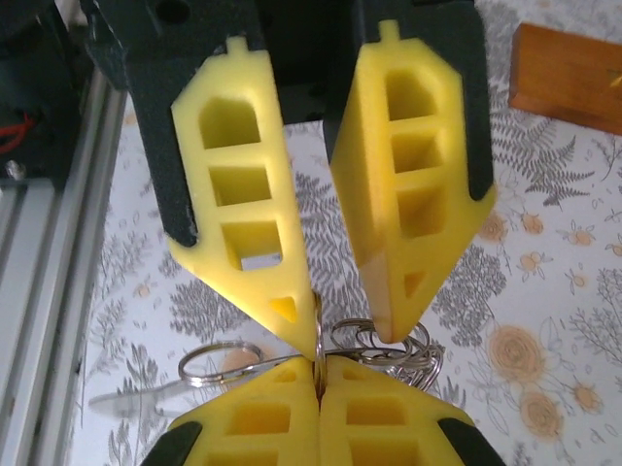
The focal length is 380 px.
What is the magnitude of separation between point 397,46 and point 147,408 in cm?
26.3

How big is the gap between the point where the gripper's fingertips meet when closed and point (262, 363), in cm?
16.3

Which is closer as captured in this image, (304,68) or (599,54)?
(304,68)

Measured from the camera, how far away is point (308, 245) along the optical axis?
30.7 cm

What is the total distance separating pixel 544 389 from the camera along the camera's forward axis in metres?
0.267

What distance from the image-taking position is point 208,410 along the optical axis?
0.067 meters

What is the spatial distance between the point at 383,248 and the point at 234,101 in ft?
0.136

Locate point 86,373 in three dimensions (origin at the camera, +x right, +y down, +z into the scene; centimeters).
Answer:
(-15.4, 9.5, 25.5)

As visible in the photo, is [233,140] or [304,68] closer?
[233,140]

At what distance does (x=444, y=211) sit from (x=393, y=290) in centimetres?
2.0

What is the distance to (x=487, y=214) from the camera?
0.264ft

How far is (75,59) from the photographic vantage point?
1.189ft

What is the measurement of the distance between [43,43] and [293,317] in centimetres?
34.7

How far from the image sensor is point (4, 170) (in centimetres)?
30.8

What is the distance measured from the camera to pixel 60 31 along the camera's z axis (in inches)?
12.71

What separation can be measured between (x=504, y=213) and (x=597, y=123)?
15.5 cm

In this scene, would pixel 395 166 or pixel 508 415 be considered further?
pixel 508 415

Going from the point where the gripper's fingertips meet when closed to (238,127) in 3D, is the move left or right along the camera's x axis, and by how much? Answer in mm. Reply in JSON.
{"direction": "left", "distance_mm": 17}

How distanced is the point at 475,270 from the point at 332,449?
280 mm

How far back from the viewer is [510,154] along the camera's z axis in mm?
361

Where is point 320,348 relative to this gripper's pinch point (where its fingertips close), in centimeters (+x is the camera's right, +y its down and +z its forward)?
(0.0, -1.1, -1.4)

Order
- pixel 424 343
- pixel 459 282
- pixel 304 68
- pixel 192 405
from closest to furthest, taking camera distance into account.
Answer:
pixel 304 68
pixel 192 405
pixel 424 343
pixel 459 282

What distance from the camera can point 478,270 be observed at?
0.306 meters

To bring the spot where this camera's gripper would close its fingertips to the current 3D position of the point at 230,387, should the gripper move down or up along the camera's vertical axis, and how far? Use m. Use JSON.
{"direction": "down", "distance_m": 0.070}

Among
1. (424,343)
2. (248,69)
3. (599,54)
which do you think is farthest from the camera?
(599,54)

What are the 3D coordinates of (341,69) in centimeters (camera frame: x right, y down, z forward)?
(0.7, -3.9, 9.0)

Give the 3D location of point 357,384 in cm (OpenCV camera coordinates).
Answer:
(0.9, 3.0, 7.5)
